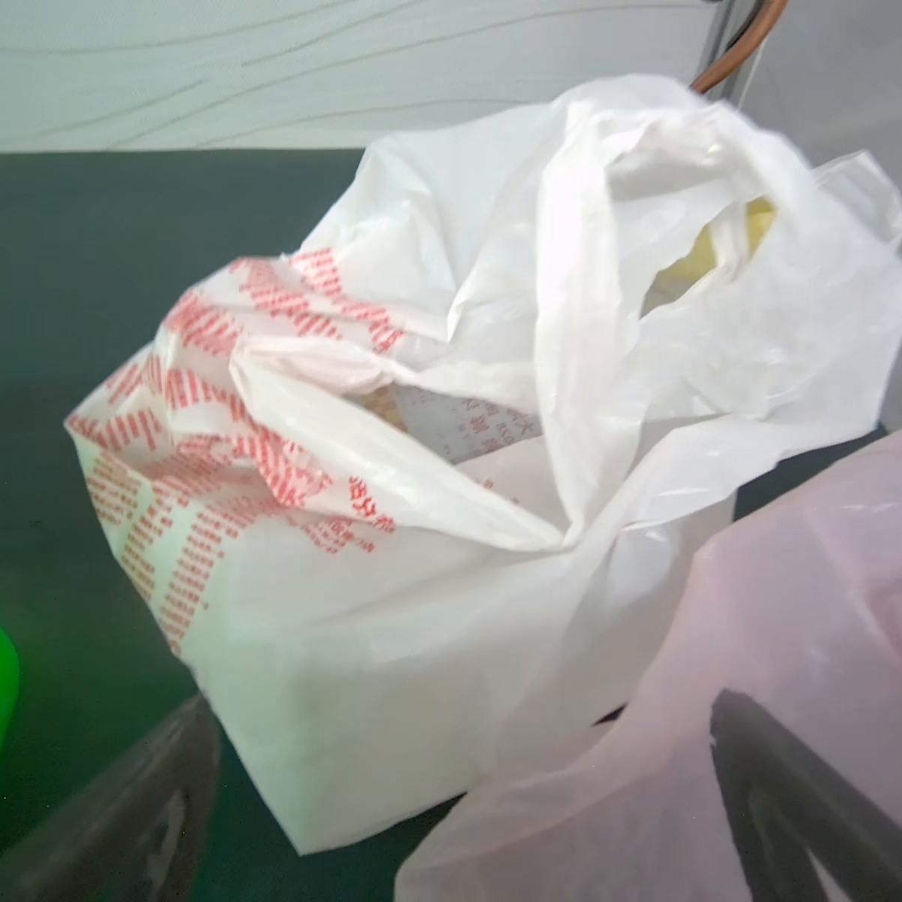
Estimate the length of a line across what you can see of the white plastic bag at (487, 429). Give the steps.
Actual size: about 23.3 cm
Edges: (189, 666), (812, 174)
Apparent size = sqrt((812 - 189)^2 + (666 - 174)^2) = 794 px
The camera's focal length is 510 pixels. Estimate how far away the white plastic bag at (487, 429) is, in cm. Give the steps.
Distance from the camera = focal length * actual size / apparent size = 510 * 23.3 / 794 = 15.0 cm
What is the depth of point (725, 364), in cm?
17.5
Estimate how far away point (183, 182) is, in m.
0.405
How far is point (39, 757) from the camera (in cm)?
16.8
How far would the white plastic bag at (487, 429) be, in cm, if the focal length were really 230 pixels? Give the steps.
Distance from the camera = focal length * actual size / apparent size = 230 * 23.3 / 794 = 6.7 cm
